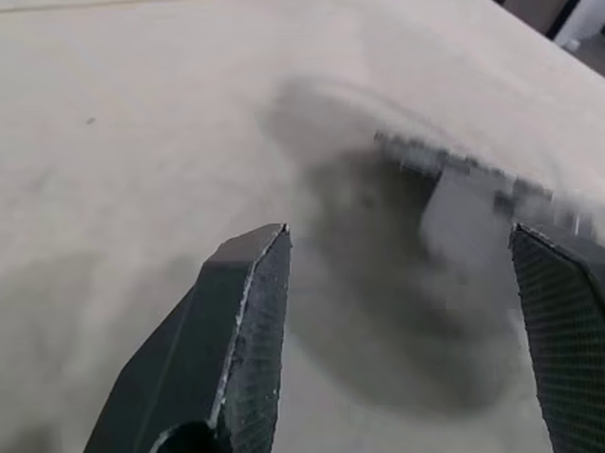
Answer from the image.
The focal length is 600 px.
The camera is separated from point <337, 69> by 346mm.
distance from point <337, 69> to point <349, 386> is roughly 217mm
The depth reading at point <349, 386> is 181mm.
